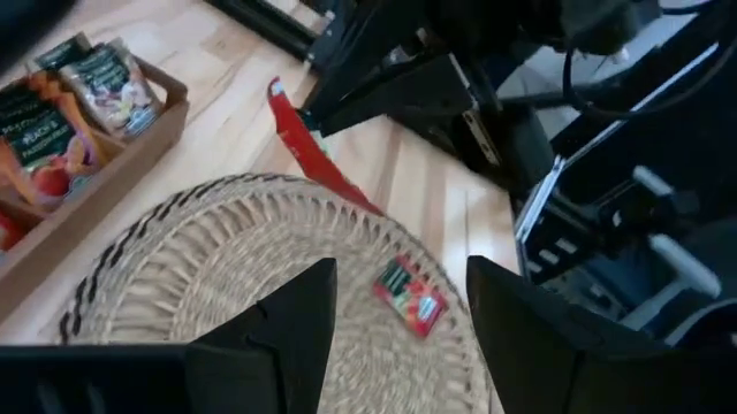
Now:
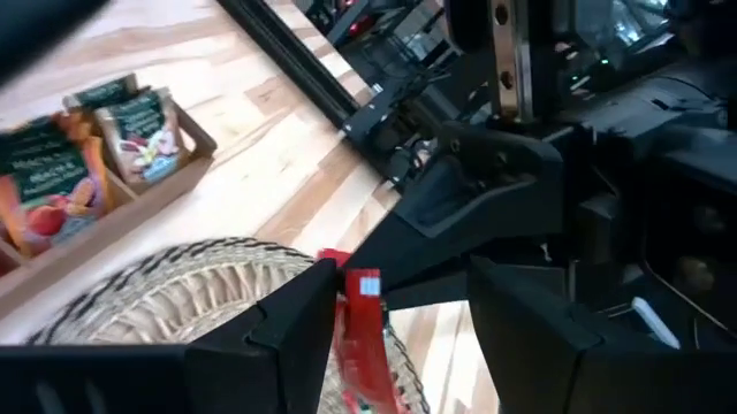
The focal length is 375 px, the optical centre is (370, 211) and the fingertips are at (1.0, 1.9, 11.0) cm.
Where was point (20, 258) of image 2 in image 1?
[39, 212]
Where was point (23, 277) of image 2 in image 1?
[48, 231]
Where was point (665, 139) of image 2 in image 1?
out of view
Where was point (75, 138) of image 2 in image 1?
[48, 97]
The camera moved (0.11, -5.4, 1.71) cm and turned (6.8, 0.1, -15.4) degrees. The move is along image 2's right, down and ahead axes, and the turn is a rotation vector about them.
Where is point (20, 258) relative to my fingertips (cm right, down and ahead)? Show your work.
Match in image 1: (39, 212)
Lens distortion: small
With the camera's turn undone = (39, 212) rotated by (-6.8, -0.1, 15.4) degrees = (46, 168)
Shift in y = 168 - 258 = -90 px
Pixels from centre = 168 - 211 = -43 px
Depth = (focal length × move down - pixels from centre × move ahead) / shift = (375 × (-5.4) - (-43) × 1.71) / (-90) = (-2025 - (-73.53)) / (-90) = -1951.47 / (-90) = 21.7 cm
Right of the camera ≈ -20.6 cm
Down from the camera ≈ 2.8 cm
From the fingertips = (right, down, depth) - fingertips = (-20.6, 2.8, 21.7) - (1.0, 1.9, 11.0) = (-21.6, 0.9, 10.7) cm
Between the fingers? no
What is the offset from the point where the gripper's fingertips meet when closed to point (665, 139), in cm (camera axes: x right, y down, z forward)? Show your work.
Match in image 1: out of view, so can't triangulate
Depth ≈ 13.1 cm
Right of the camera = (x - centre x) × depth / focal length = (665 - 370) × 13.1 / 375 = 10.3 cm
Down from the camera = (y - centre y) × depth / focal length = (139 - 211) × 13.1 / 375 = -2.5 cm
From the fingertips = (right, down, depth) - fingertips = (10.3, -2.5, 13.1) - (1.0, 1.9, 11.0) = (9.3, -4.4, 2.1) cm
Between the fingers? no
